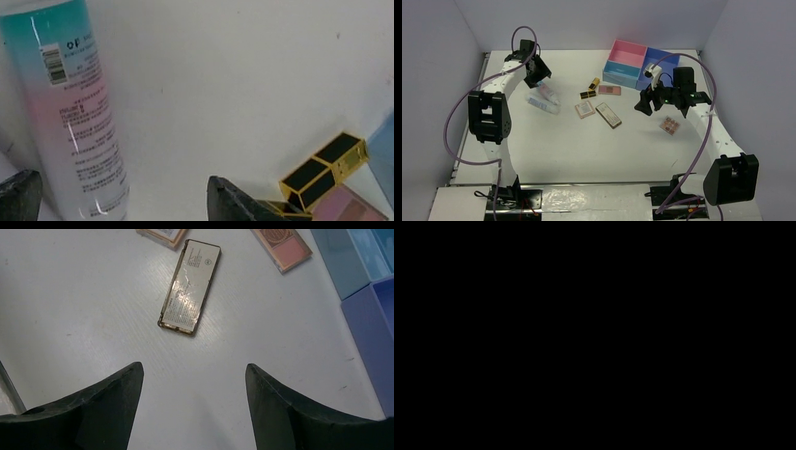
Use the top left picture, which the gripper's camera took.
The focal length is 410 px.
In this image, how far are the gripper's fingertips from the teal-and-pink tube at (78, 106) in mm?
63 mm
